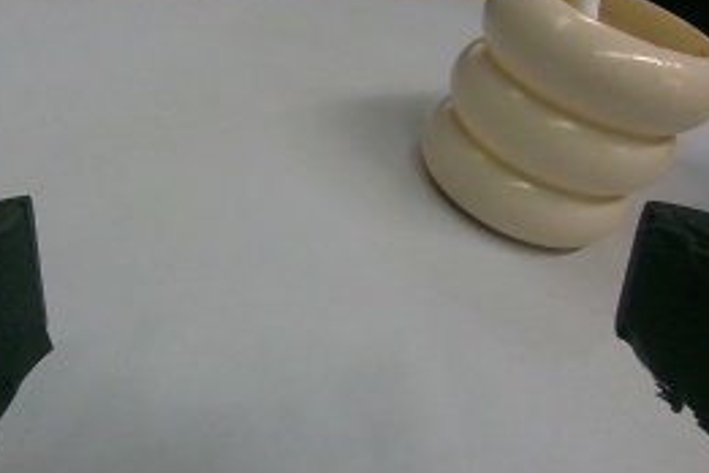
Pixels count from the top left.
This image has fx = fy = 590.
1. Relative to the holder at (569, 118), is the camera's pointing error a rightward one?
no
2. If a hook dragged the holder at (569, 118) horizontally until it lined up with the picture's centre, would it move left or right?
left
